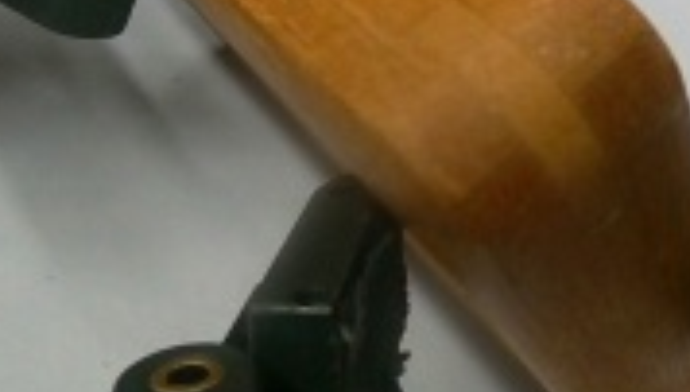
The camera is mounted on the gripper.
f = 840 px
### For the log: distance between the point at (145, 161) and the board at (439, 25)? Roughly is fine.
16cm

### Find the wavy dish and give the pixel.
no wavy dish in this image

